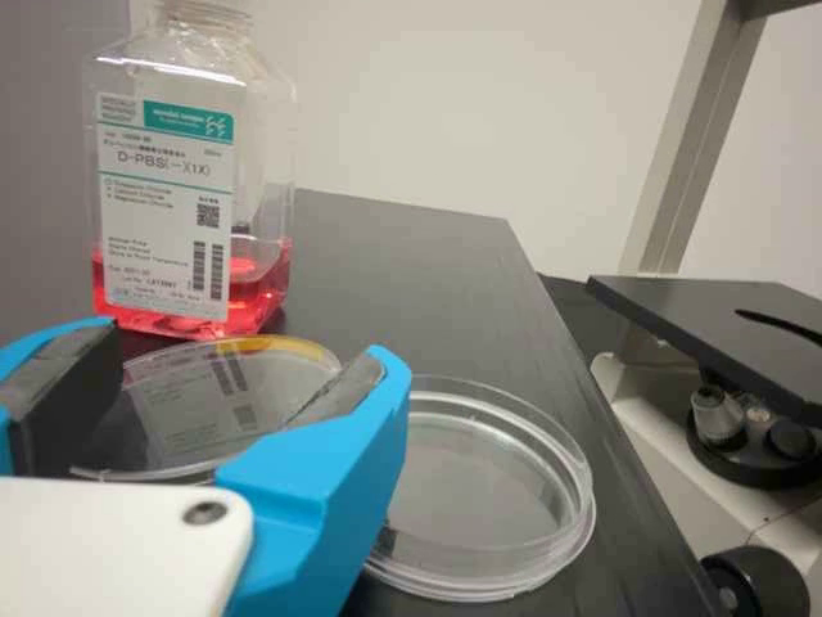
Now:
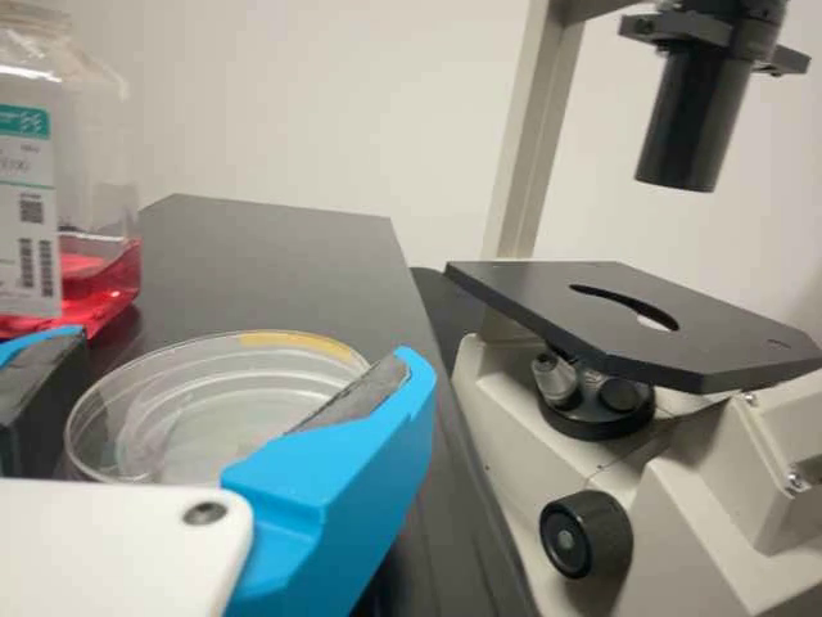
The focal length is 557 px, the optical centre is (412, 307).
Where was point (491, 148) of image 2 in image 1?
[609, 147]
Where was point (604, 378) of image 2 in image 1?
[773, 418]
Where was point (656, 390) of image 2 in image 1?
out of view
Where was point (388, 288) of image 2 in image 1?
[523, 300]
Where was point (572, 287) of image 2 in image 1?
[739, 312]
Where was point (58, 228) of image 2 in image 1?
[231, 231]
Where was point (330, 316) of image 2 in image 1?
[471, 329]
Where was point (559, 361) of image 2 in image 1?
[725, 397]
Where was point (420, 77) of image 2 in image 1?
[539, 72]
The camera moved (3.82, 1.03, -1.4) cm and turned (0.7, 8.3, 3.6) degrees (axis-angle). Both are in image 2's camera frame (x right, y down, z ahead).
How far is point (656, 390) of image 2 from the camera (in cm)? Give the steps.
In image 1: out of view, so can't triangulate
Estimated depth: about 39.6 cm
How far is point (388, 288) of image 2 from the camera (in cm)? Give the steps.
In image 1: (523, 300)
Lens distortion: small
Corrected for the turn = (523, 300) rotated by (-0.7, -8.3, -3.6) degrees = (441, 303)
Shift in x = 441 - 388 = 53 px
Pixels from centre = 441 - 412 = 29 px
Depth = (focal length * move right - pixels from centre * move ahead) / shift = (557 * 3.82 - 29 * (-1.4)) / 53 = (2127.74 - (-40.6)) / 53 = 2168.34 / 53 = 40.9 cm
